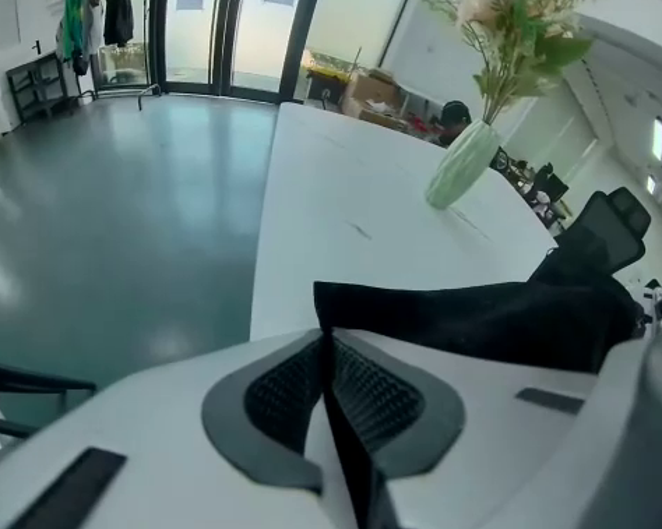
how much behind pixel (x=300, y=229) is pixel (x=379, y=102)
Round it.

approx. 143 cm

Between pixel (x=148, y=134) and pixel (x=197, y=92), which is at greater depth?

pixel (x=197, y=92)

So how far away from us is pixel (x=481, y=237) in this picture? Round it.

approx. 28 cm

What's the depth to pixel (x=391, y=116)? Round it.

approx. 152 cm

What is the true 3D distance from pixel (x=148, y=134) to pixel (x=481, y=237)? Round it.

approx. 220 cm

